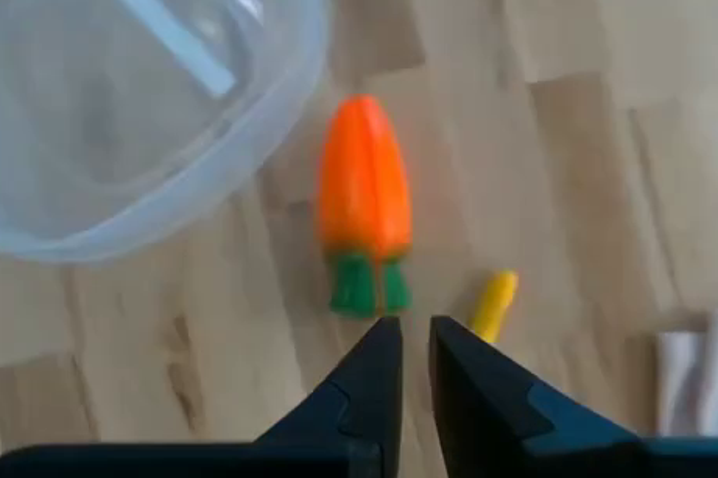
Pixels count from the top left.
Q: Determine the axial distance between the fingertips and the carrot @ x=365, y=200. Use centimeters.
A: 9.6
Q: how much do we shift the wrist sideways to center the fingers on the carrot @ x=365, y=200
Use centimeters. Positive means right.
A: -1.3
Q: You're trying to reach the small yellow stick @ x=499, y=293. Move left or right?
A: right
Q: From the camera, how far is the small yellow stick @ x=499, y=293, in centimeters?
A: 22.3
